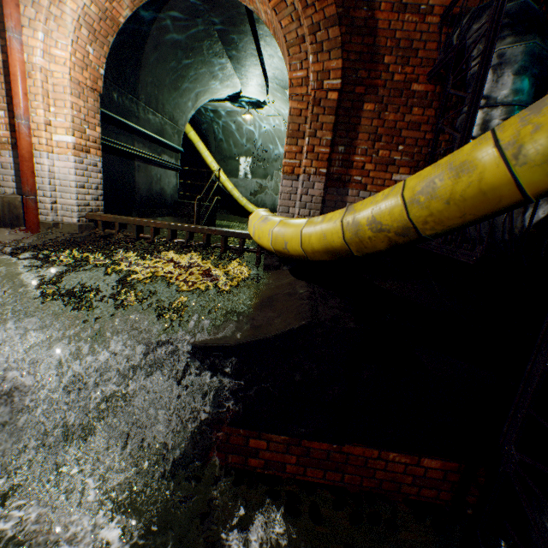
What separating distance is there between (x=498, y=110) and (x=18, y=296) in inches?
195

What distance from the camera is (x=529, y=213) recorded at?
1775mm

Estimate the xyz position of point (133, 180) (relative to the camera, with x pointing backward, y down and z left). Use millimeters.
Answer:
(-6863, -2349, 3528)

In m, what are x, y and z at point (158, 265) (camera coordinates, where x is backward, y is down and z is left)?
(-4.68, -0.14, 1.97)

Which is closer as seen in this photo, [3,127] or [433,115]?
[433,115]

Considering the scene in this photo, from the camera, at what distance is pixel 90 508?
2924 millimetres

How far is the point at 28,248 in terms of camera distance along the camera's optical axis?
148 inches

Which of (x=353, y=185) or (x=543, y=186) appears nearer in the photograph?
(x=543, y=186)

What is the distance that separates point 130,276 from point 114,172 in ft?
11.5

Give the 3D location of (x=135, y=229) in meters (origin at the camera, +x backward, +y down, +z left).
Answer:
(-4.57, -0.73, 2.30)

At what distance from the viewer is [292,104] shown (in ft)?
12.3

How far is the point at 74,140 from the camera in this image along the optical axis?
4168 millimetres

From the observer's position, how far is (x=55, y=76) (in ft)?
12.9

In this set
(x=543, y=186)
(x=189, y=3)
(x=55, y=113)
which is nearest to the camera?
(x=543, y=186)

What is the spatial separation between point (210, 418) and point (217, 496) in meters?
0.92

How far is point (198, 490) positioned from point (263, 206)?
12.1 m

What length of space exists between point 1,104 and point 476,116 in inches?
240

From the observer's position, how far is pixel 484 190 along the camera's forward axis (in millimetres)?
1364

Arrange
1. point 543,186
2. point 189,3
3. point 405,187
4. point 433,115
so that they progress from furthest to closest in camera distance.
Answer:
point 189,3 → point 433,115 → point 405,187 → point 543,186

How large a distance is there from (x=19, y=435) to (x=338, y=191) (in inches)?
172

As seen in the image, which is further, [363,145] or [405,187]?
[363,145]

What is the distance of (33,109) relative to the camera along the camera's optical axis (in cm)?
390

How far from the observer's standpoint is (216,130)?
499 inches
